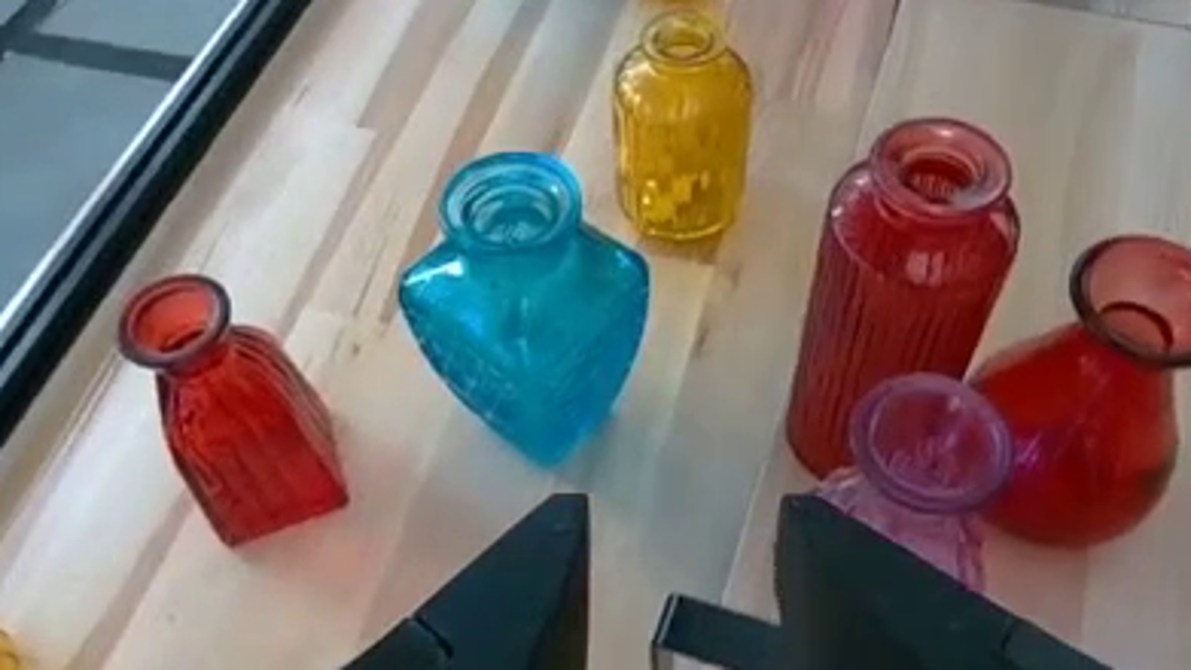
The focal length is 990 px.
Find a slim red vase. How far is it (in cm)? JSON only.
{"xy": [245, 415], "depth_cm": 34.3}
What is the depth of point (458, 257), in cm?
33.0
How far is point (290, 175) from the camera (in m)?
0.51
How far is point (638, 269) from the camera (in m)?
0.35
